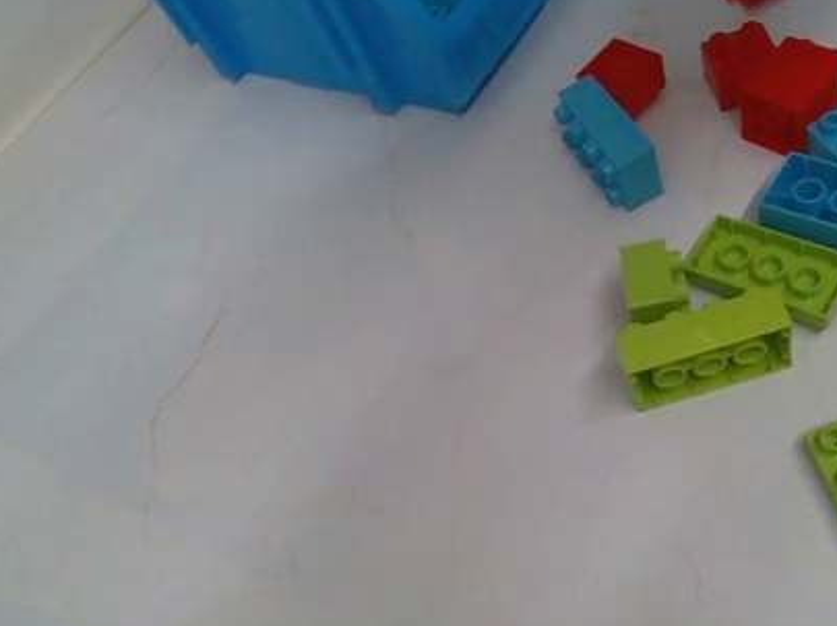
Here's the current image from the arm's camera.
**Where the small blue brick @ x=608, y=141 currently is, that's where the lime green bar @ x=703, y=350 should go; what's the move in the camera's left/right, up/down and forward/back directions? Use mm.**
28 millimeters left, then 98 millimeters up, then 68 millimeters forward

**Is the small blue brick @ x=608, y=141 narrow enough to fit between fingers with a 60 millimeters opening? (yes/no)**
yes

